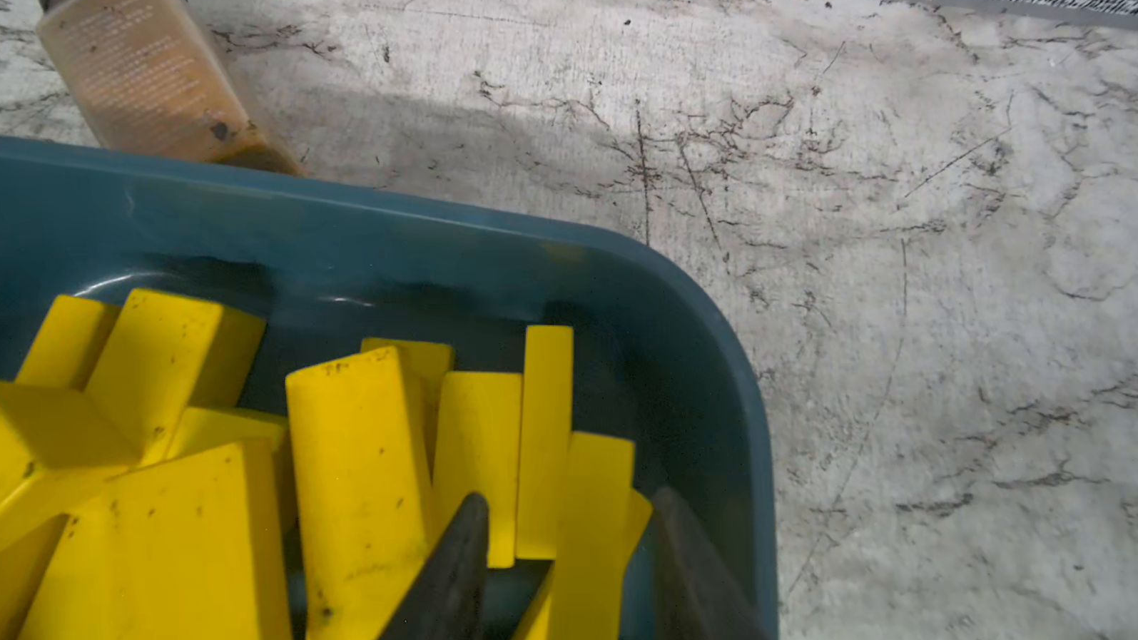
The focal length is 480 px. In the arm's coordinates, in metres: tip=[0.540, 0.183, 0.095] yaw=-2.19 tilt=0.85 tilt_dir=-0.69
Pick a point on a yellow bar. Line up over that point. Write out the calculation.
Yellow bar: at (544, 440)
Spot straight below the gripper: (562, 505)
Gap right in the picture ≈ -0.005 m
Gap up in the picture ≈ 0.016 m
Picture right, in the arm's axes = (cos(yaw), sin(yaw)) = (cos(-2.19), sin(-2.19)) = (-0.580, -0.814)
Picture up, in the arm's axes = (-sin(yaw), cos(yaw)) = (0.814, -0.580)
Move = gap right * picture right + gap up * picture up = -0.005 * (-0.580, -0.814) + 0.016 * (0.814, -0.580) = (0.016, -0.005) m
New position = tip + move = (0.540, 0.183) + (0.016, -0.005) = (0.556, 0.178) m
Length of the move = sqrt(0.016^2 + (-0.005)^2) = 0.017 m
Already lined up (within 0.02 m)? 0.017 < 0.02, so yes
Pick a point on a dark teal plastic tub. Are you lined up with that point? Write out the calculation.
Dark teal plastic tub: at (31, 220)
Spot straight below the gripper: (562, 505)
Gap right in the picture ≈ -0.155 m
Gap up in the picture ≈ 0.070 m
Picture right, in the arm's axes = (cos(yaw), sin(yaw)) = (cos(-2.19), sin(-2.19)) = (-0.580, -0.814)
Picture up, in the arm's axes = (-sin(yaw), cos(yaw)) = (0.814, -0.580)
Move = gap right * picture right + gap up * picture up = -0.155 * (-0.580, -0.814) + 0.070 * (0.814, -0.580) = (0.147, 0.086) m
New position = tip + move = (0.540, 0.183) + (0.147, 0.086) = (0.687, 0.269) m
Length of the move = sqrt(0.147^2 + 0.086^2) = 0.170 m
Lined up (within 0.02 m)? 0.170 >= 0.02, so no
